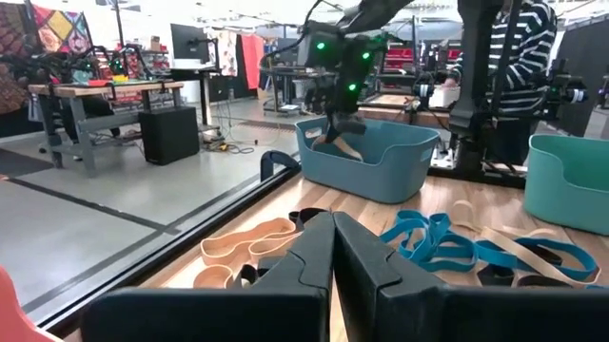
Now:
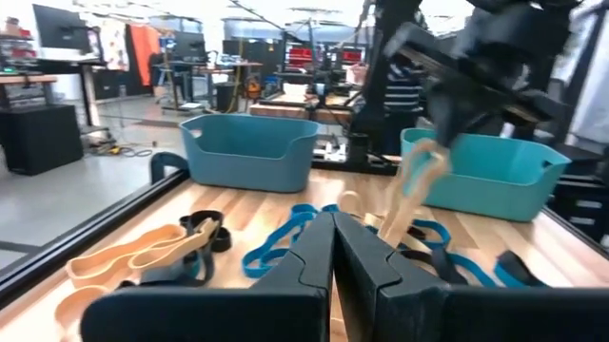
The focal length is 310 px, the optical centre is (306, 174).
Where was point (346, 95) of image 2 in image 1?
[450, 97]
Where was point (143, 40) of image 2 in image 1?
[250, 48]
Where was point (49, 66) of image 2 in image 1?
[179, 74]
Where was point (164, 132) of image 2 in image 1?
[265, 132]
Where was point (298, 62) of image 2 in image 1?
[396, 62]
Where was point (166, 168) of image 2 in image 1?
[275, 165]
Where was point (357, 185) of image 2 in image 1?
[469, 195]
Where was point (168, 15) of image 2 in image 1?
[273, 24]
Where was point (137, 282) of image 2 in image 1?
[256, 267]
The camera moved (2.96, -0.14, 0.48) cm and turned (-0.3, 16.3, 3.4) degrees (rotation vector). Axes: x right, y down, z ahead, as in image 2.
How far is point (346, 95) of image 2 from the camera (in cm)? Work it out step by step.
Match in image 1: (450, 97)
Lens distortion: small
Without the rotation = (450, 97) rotated by (0.3, -16.3, -3.4) degrees = (349, 96)
Parallax in x = 349 - 346 = 3 px, too small to triangulate
Depth by eye ≈ 196.7 cm
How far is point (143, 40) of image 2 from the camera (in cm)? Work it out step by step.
Match in image 1: (250, 48)
Lens distortion: small
Without the rotation = (250, 48) rotated by (0.3, -16.3, -3.4) degrees = (142, 40)
Parallax in x = 142 - 143 = -1 px, too small to triangulate
Depth by eye ≈ 438.1 cm
